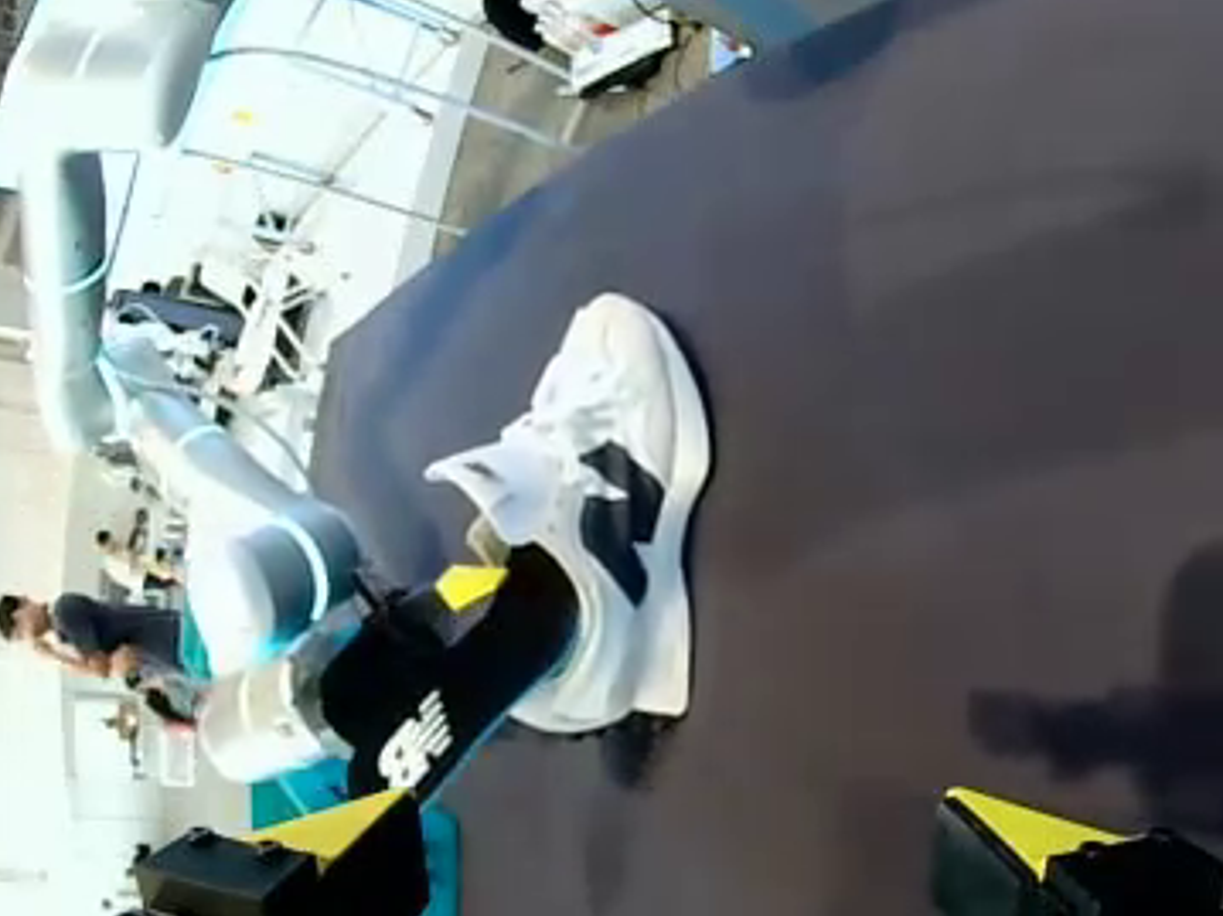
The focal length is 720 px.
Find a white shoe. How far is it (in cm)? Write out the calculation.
Location: (594, 478)
Edges: (542, 376), (665, 715)
Size in the image = √((665 - 542)² + (715 - 376)²) = 361 px
True size ≈ 22.6 cm
Distance = focal length · true size / size in the image = 720 · 22.6 / 361 = 45.1 cm
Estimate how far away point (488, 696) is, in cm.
36.5
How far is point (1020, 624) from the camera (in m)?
0.305
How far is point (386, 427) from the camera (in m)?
0.887
